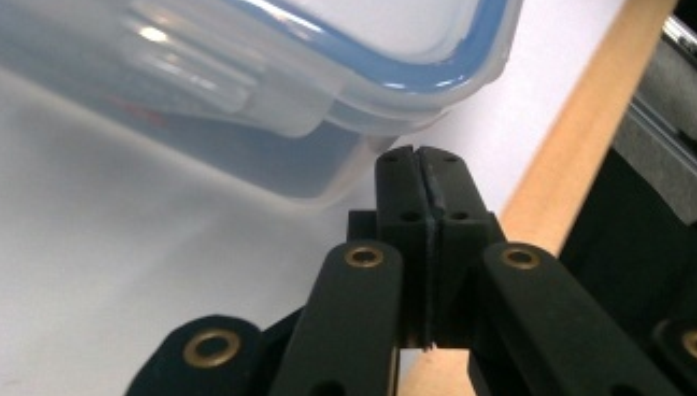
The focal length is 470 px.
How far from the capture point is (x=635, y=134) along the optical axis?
103.8 cm

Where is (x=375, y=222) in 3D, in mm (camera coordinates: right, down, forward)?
(6, 5, 96)

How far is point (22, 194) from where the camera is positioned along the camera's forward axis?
11.4 cm

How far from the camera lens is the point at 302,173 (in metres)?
0.136

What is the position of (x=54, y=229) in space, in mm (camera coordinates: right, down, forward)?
(-68, 7, 113)

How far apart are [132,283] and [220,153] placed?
0.040 m

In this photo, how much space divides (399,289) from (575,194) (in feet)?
0.460

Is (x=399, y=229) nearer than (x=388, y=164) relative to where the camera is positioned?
Yes

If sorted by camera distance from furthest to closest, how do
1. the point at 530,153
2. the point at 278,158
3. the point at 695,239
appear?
1. the point at 695,239
2. the point at 530,153
3. the point at 278,158

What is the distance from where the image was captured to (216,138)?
130mm

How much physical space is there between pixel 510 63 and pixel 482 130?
36 mm

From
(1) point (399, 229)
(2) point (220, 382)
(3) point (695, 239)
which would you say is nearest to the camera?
(2) point (220, 382)

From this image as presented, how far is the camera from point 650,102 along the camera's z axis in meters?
1.091

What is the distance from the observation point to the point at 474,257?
83 mm

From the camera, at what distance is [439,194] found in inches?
3.65

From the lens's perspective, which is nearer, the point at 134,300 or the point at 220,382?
the point at 220,382

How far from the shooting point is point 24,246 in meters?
0.110

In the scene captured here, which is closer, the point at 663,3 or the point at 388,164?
the point at 388,164

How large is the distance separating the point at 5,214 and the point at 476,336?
107 millimetres

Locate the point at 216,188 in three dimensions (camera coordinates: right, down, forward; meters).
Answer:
(-0.035, -0.003, 0.127)

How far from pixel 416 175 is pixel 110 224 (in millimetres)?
74

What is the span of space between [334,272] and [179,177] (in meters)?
0.067

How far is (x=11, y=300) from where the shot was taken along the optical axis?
10.6 cm
